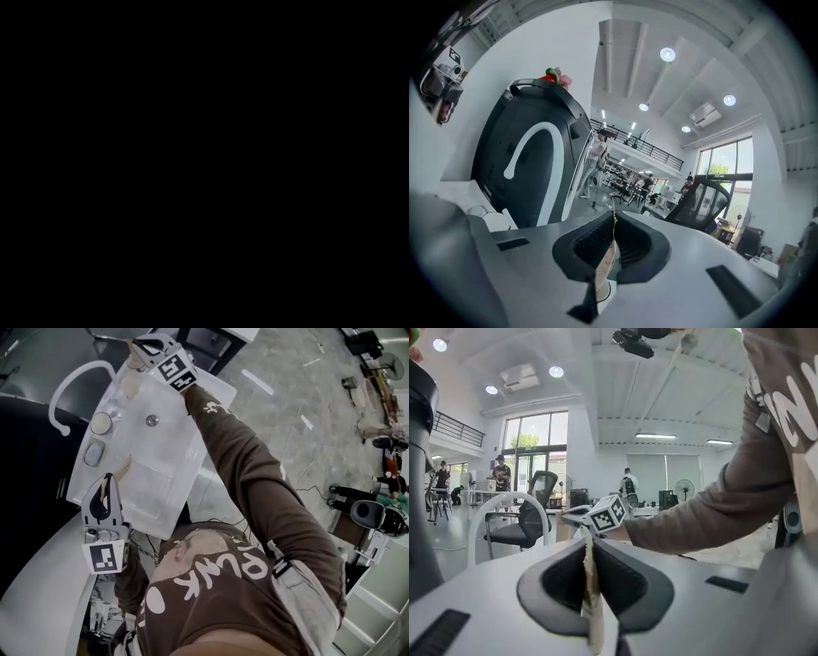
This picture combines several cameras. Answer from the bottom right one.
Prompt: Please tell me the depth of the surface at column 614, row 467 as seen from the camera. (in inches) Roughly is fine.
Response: 198 in

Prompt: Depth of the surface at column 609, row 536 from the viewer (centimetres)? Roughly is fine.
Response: 37 cm

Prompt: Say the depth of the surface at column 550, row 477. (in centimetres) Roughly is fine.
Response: 109 cm

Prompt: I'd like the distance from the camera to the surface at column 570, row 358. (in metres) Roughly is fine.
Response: 2.71 m

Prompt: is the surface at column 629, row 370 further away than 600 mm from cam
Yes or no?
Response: yes

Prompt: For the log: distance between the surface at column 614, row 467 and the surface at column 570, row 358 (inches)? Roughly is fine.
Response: 166 in

